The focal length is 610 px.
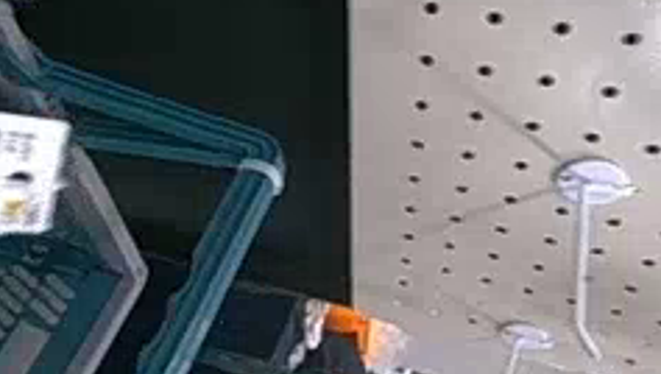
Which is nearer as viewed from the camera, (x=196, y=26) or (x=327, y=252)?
(x=196, y=26)

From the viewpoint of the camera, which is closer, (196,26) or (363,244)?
(196,26)

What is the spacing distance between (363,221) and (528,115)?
14.5cm

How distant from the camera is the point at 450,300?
0.454 meters

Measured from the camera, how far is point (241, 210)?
220 millimetres

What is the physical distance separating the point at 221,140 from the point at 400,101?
0.122 m

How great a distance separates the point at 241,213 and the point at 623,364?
0.357m

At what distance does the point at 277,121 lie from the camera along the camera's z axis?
0.395 m

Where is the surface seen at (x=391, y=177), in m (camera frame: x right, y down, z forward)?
(0.038, -0.006, 0.375)

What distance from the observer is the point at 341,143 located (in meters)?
0.392

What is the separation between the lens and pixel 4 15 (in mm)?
233

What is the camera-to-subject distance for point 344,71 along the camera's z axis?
34.8cm

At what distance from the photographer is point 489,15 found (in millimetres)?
279

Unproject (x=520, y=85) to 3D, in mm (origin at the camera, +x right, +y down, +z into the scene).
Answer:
(92, -49, 298)

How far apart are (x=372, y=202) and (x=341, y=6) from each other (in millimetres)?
133

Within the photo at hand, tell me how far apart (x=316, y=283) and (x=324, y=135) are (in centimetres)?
18.6

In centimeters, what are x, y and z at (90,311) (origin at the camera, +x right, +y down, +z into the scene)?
(-14.5, 7.5, 36.0)

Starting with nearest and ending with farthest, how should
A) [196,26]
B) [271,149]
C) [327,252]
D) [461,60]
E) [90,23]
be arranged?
[271,149], [461,60], [196,26], [90,23], [327,252]

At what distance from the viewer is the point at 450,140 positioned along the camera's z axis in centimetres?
33.8

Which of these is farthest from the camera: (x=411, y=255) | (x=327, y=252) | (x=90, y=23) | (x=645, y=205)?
(x=327, y=252)

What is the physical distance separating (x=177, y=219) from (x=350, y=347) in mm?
1242

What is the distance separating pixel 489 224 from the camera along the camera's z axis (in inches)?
14.85

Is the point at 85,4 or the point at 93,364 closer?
the point at 93,364
